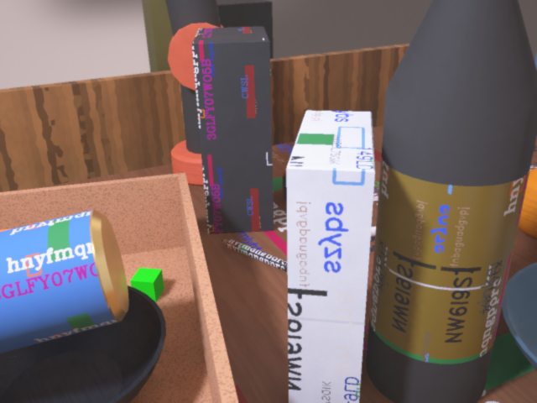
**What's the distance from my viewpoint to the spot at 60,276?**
26.8 cm

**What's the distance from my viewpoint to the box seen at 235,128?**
47.5 cm

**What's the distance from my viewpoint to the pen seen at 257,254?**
47.1 cm

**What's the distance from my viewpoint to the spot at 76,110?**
68.0 cm

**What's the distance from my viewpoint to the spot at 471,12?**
23.3 cm

